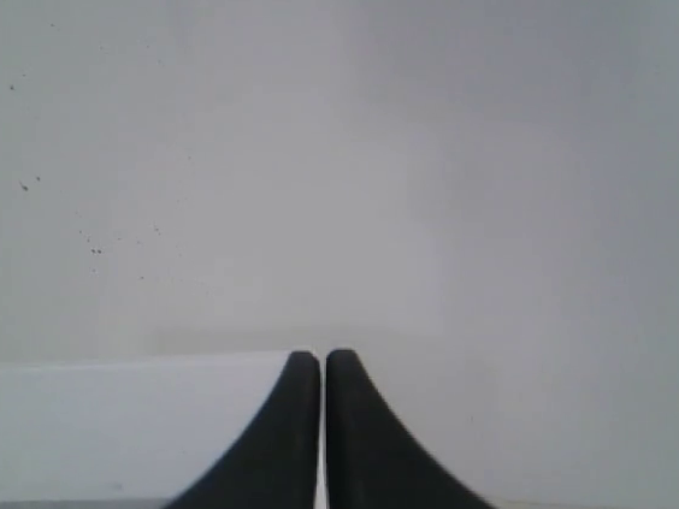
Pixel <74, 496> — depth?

Roughly 380 millimeters.

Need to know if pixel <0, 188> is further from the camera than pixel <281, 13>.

Yes.

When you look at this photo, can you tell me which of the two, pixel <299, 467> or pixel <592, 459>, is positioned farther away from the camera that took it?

Pixel <592, 459> is deeper.

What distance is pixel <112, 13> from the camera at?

It's about 793 millimeters away.

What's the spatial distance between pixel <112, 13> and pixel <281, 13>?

243 millimeters

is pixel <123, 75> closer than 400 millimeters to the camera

No.

